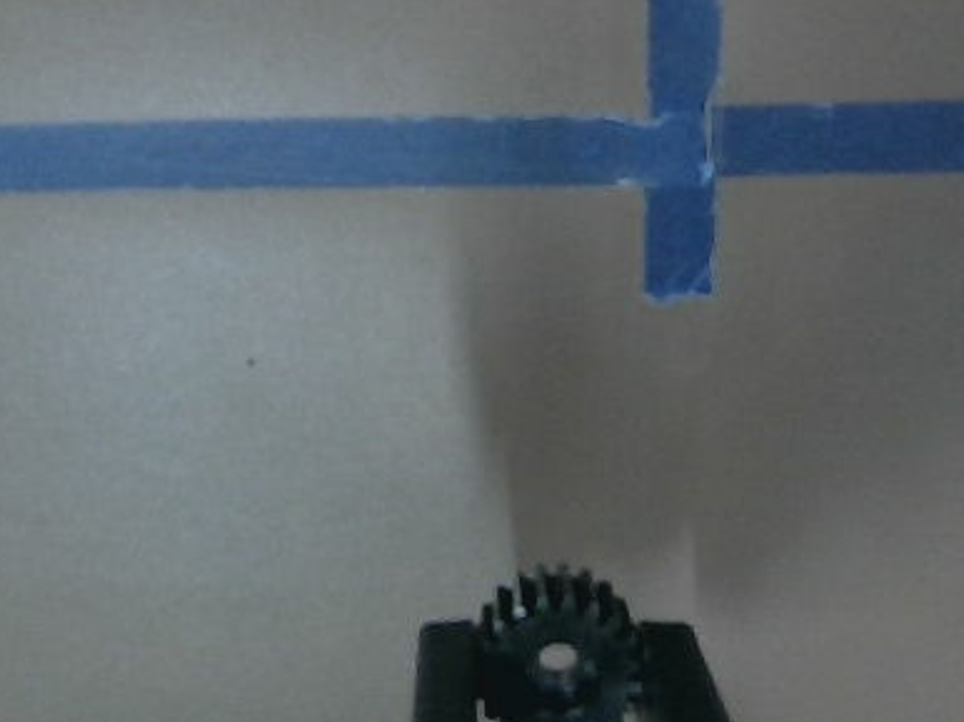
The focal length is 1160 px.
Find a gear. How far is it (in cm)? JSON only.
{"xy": [560, 645], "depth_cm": 14.9}
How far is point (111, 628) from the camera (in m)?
0.187
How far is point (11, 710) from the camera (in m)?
0.192
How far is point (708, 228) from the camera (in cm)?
16.5
